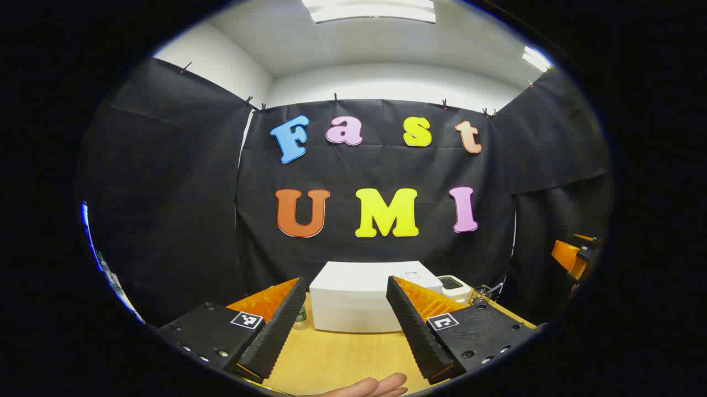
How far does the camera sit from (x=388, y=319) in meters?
0.412

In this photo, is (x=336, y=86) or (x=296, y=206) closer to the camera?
(x=296, y=206)

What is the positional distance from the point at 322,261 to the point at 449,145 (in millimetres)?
1066

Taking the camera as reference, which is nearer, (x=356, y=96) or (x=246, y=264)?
(x=246, y=264)

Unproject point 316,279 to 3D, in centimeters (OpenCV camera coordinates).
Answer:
(-10.4, 27.4, 48.3)

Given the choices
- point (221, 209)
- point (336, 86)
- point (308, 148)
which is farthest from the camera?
point (336, 86)

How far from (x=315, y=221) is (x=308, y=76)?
5.015 feet

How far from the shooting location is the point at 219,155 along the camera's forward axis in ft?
2.479

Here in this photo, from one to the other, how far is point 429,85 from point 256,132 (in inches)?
55.88

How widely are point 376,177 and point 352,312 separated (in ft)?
2.445

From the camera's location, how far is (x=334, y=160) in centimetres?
96.3

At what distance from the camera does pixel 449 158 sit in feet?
2.931

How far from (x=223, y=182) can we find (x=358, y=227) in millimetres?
799

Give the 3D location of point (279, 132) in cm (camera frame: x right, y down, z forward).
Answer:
(-46.1, -49.9, 100.1)

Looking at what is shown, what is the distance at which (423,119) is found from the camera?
965 millimetres

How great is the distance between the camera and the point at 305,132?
0.999m

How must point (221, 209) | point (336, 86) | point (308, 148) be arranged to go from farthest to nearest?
1. point (336, 86)
2. point (308, 148)
3. point (221, 209)

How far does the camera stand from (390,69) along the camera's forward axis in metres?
1.181

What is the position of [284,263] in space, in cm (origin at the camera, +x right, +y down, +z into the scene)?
(-37.9, 40.6, 89.3)

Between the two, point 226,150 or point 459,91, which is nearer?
point 226,150

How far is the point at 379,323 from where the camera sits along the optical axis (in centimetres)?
41.5

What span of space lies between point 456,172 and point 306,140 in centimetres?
91.7

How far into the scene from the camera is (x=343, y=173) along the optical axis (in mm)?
954
